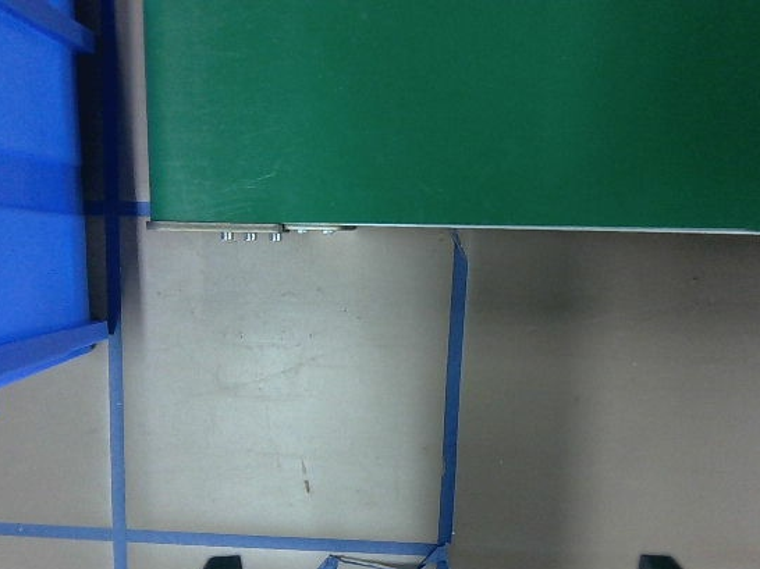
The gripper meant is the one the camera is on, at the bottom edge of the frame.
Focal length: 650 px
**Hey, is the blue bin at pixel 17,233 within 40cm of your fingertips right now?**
Yes

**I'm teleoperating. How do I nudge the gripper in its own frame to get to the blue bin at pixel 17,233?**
Left: 22.6cm; up: 9.2cm; forward: 21.0cm

